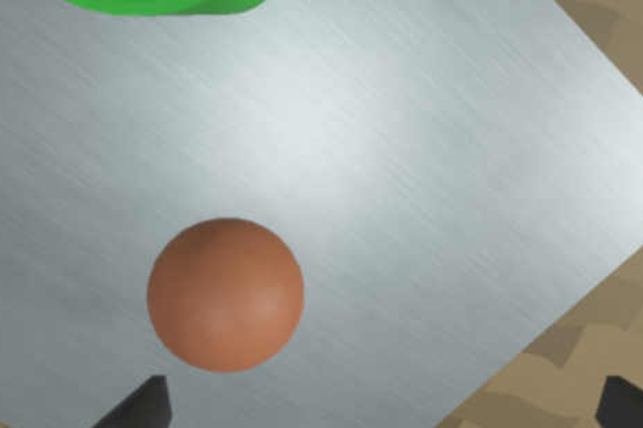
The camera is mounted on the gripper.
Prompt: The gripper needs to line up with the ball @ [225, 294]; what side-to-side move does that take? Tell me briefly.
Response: Approximately 0.051 metres to the left.

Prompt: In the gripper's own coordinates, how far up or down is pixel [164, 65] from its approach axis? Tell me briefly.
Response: Target offset 0.077 metres up.

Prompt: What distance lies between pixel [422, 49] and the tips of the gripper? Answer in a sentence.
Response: I estimate 0.148 metres.

